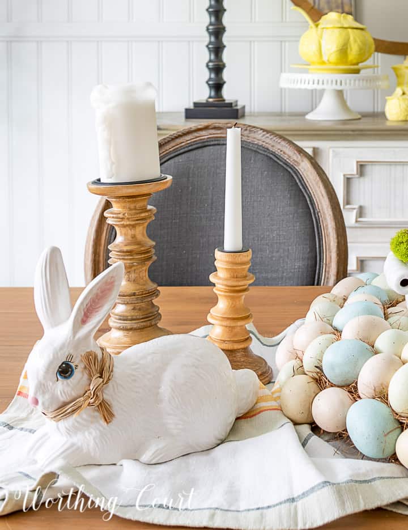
Verify: width of the yellow ceramic teapot at pixel <335, 41> > 1 foot? Return a boolean. -> false
Before I go further, how long is the white cake stand at pixel <334, 91> (feet)? -> 1
Which has the larger depth value, the yellow ceramic teapot at pixel <335, 41> or the white ceramic bunny figurine at pixel <135, 390>? -> yellow ceramic teapot
